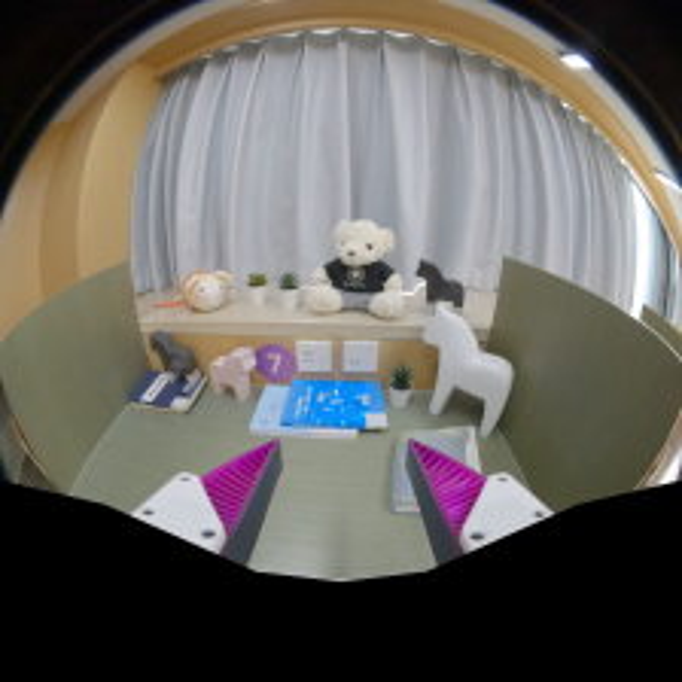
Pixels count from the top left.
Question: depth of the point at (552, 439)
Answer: 34.5 cm

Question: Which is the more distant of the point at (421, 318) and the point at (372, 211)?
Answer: The point at (372, 211)

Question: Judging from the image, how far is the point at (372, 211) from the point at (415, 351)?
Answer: 59.8 cm

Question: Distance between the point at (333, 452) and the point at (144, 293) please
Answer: 114.0 cm

